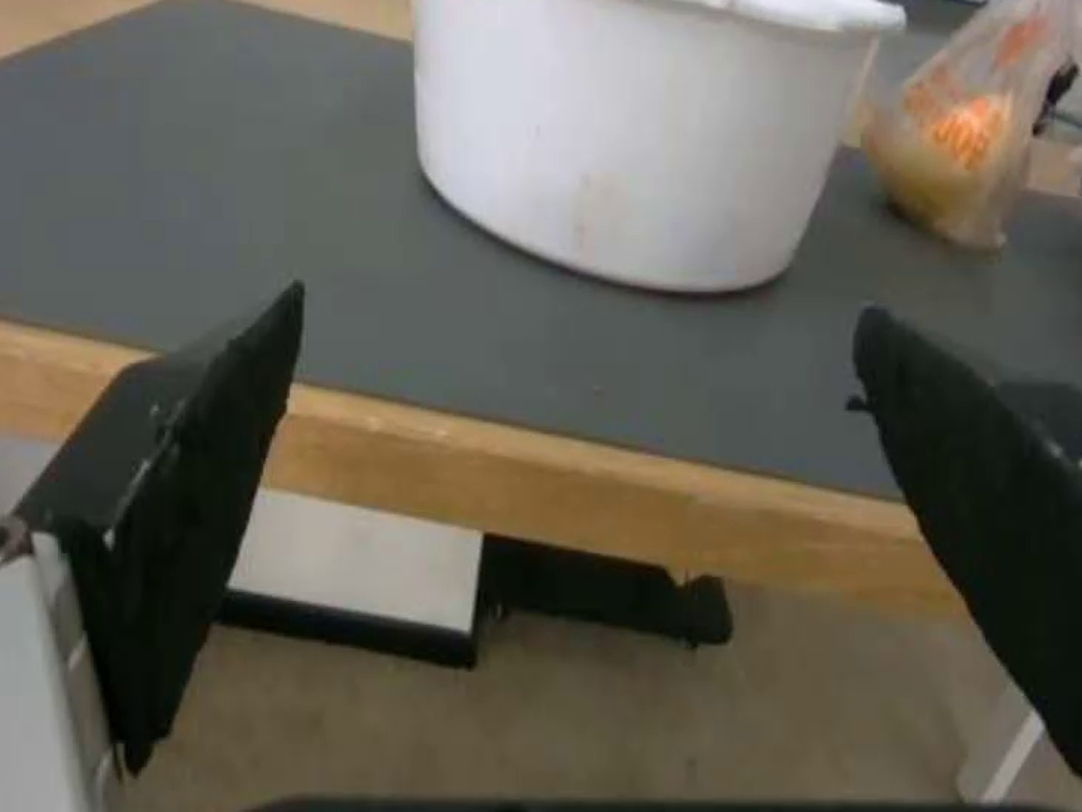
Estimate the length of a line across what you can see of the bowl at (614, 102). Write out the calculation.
Actual size ≈ 18.2 cm
Edge pixels: (414, 52), (833, 158)
Size in pixels = √((833 − 414)² + (158 − 52)²) = 432 px
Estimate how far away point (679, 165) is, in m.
0.274
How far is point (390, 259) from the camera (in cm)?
27.9
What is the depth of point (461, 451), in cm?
20.6
